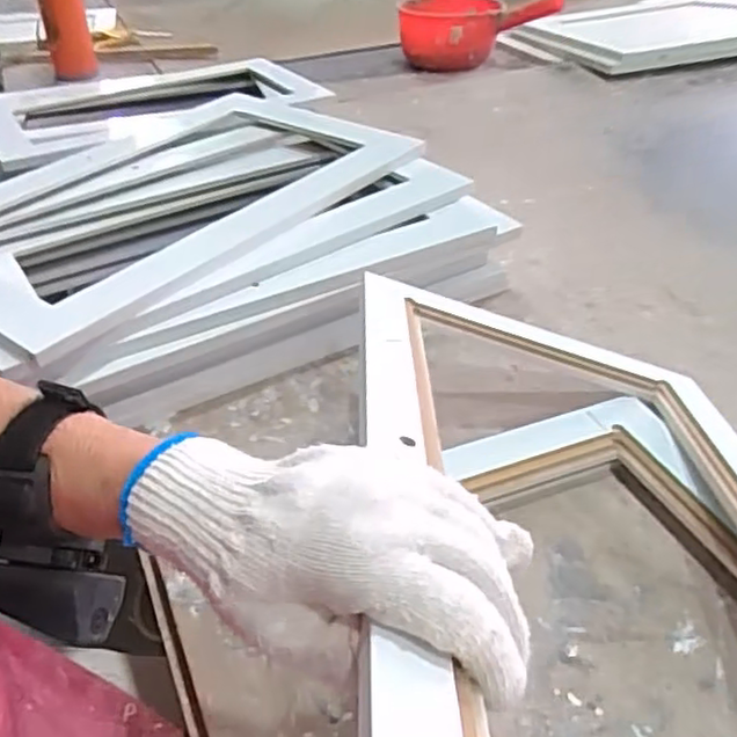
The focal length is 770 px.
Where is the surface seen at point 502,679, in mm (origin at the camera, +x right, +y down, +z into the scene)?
(43, 100, 248)

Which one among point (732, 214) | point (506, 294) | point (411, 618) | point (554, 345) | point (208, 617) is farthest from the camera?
point (732, 214)

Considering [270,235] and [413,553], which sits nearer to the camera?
[413,553]

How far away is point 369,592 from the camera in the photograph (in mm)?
245

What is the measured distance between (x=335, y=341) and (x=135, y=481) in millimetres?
355

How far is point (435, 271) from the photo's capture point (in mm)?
647

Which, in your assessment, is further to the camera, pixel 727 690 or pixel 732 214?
pixel 732 214

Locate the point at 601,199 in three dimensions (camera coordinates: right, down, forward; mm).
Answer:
(257, -186, 872)

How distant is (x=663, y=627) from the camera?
16.90 inches

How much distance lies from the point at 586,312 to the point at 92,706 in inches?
19.17

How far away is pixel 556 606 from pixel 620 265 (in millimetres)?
408

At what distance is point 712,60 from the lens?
3.788ft

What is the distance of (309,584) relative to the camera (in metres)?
0.250

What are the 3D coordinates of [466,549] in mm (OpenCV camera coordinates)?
(33, 62, 263)

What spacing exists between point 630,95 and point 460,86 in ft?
0.781

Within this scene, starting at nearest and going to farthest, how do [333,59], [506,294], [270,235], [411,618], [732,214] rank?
[411,618] < [270,235] < [506,294] < [732,214] < [333,59]

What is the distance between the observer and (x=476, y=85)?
1.148 meters

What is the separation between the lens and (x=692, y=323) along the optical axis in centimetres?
66.2

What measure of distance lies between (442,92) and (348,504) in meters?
1.000

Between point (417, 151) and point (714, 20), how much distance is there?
0.913 metres

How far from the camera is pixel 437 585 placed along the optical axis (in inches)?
9.66

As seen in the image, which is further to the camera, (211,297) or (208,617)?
(211,297)

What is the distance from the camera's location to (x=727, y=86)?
111.9cm
